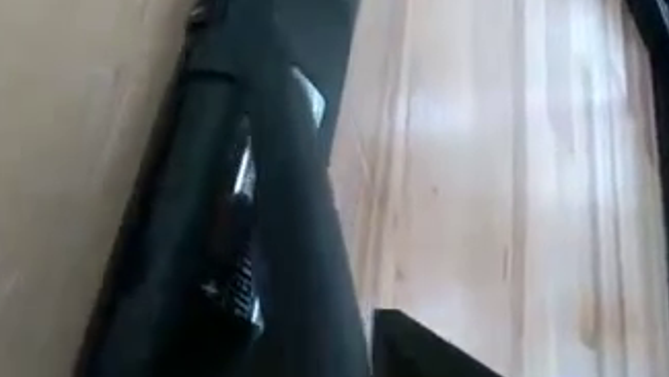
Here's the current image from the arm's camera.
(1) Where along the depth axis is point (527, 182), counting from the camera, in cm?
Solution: 30.3 centimetres.
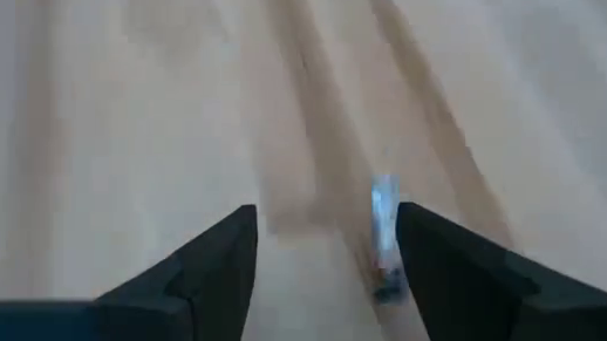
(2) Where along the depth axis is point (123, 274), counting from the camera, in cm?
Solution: 11.7 centimetres.
